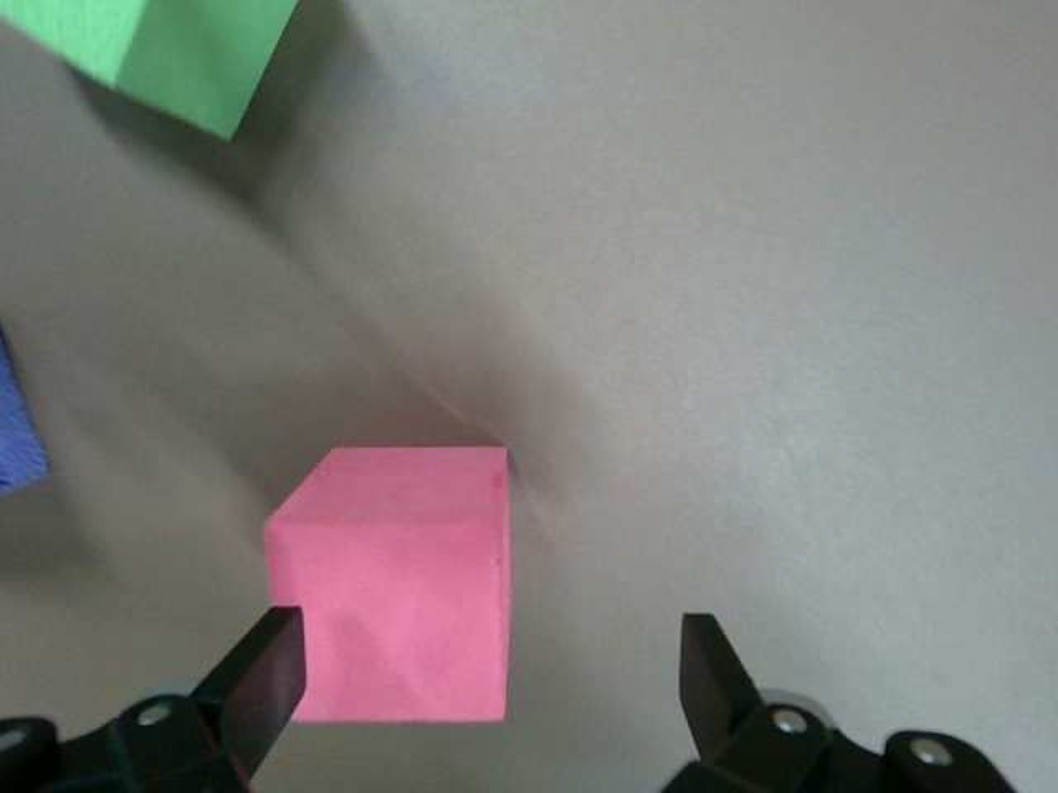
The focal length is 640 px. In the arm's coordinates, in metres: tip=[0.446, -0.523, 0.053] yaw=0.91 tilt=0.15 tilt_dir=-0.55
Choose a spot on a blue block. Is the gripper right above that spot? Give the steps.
Blue block: pixel (23, 461)
Spot straight below the gripper: (494, 645)
Gap right in the picture ≈ -0.154 m
Gap up in the picture ≈ 0.036 m
Picture right, in the arm's axes = (cos(yaw), sin(yaw)) = (cos(0.91), sin(0.91)) = (0.614, 0.790)
Picture up, in the arm's axes = (-sin(yaw), cos(yaw)) = (-0.790, 0.614)
Move = gap right × picture right + gap up × picture up = -0.154 × (0.614, 0.790) + 0.036 × (-0.790, 0.614) = (-0.123, -0.100) m
New position = tip + move = (0.446, -0.523) + (-0.123, -0.100) = (0.323, -0.623) m
Distance to move = √((-0.123)² + (-0.100)²) = 0.159 m
Lined up (within 0.02 m)? 0.159 ≥ 0.02, so no
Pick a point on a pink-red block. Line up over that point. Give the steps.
Pink-red block: pixel (390, 544)
Spot straight below the gripper: (494, 645)
Gap right in the picture ≈ -0.023 m
Gap up in the picture ≈ 0.031 m
Picture right, in the arm's axes = (cos(yaw), sin(yaw)) = (cos(0.91), sin(0.91)) = (0.614, 0.790)
Picture up, in the arm's axes = (-sin(yaw), cos(yaw)) = (-0.790, 0.614)
Move = gap right × picture right + gap up × picture up = -0.023 × (0.614, 0.790) + 0.031 × (-0.790, 0.614) = (-0.039, 0.001) m
New position = tip + move = (0.446, -0.523) + (-0.039, 0.001) = (0.407, -0.522) m
Distance to move = √((-0.039)² + 0.001²) = 0.039 m
Lined up already (within 0.02 m)? 0.039 ≥ 0.02, so no
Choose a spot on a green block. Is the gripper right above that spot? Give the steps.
Green block: pixel (189, 58)
Spot straight below the gripper: (494, 645)
Gap right in the picture ≈ -0.070 m
Gap up in the picture ≈ 0.146 m
Picture right, in the arm's axes = (cos(yaw), sin(yaw)) = (cos(0.91), sin(0.91)) = (0.614, 0.790)
Picture up, in the arm's axes = (-sin(yaw), cos(yaw)) = (-0.790, 0.614)
Move = gap right × picture right + gap up × picture up = -0.070 × (0.614, 0.790) + 0.146 × (-0.790, 0.614) = (-0.158, 0.034) m
New position = tip + move = (0.446, -0.523) + (-0.158, 0.034) = (0.288, -0.489) m
Distance to move = √((-0.158)² + 0.034²) = 0.162 m
Lined up (within 0.02 m)? 0.162 ≥ 0.02, so no
